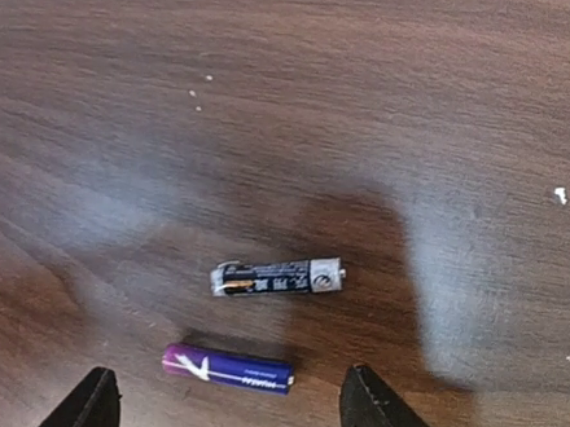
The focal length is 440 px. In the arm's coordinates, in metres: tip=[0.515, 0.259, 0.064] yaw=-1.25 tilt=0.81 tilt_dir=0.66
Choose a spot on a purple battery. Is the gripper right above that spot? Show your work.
Purple battery: at (209, 365)
Going straight down, the gripper lands at: (270, 369)
Gap right in the picture: about -0.020 m
Gap up in the picture: about 0.001 m
Picture right, in the arm's axes = (cos(yaw), sin(yaw)) = (cos(-1.25), sin(-1.25)) = (0.315, -0.949)
Picture up, in the arm's axes = (-sin(yaw), cos(yaw)) = (0.949, 0.315)
Move = gap right * picture right + gap up * picture up = -0.020 * (0.315, -0.949) + 0.001 * (0.949, 0.315) = (-0.005, 0.019) m
Goal = tip + move = (0.515, 0.259) + (-0.005, 0.019) = (0.510, 0.278) m
Distance to move = sqrt((-0.005)^2 + 0.019^2) = 0.01965 m
Lined up (within 0.02 m)? 0.01965 < 0.02, so yes
